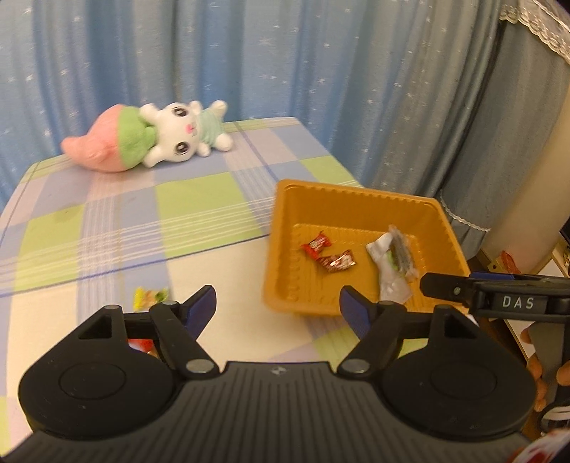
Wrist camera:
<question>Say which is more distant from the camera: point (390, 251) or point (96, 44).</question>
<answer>Point (96, 44).</answer>
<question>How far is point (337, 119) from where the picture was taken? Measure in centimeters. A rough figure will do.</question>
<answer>92 cm.</answer>
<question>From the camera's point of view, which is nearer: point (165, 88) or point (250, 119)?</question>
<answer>Point (165, 88).</answer>
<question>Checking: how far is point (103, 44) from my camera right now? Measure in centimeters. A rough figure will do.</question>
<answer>47 cm.</answer>
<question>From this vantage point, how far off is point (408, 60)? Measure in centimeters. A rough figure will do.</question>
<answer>79 cm.</answer>
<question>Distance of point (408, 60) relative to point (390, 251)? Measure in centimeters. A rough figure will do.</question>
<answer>87 cm.</answer>
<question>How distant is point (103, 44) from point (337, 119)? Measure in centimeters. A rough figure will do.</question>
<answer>82 cm.</answer>
